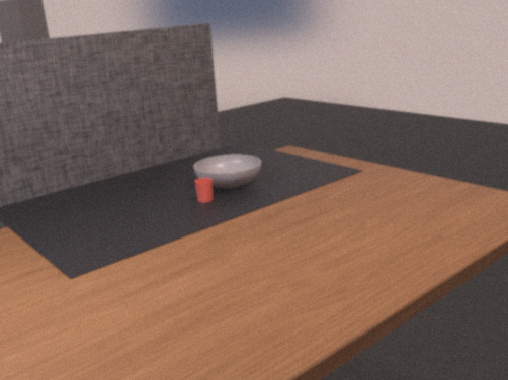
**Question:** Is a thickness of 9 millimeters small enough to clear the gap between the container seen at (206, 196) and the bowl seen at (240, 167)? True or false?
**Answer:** True

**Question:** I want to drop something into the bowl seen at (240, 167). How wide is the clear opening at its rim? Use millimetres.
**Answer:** 140

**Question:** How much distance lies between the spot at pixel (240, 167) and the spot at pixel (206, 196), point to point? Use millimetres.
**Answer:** 171

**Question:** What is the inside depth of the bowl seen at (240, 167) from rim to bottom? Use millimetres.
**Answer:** 44

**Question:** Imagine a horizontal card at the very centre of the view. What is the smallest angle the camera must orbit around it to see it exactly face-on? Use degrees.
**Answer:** 71

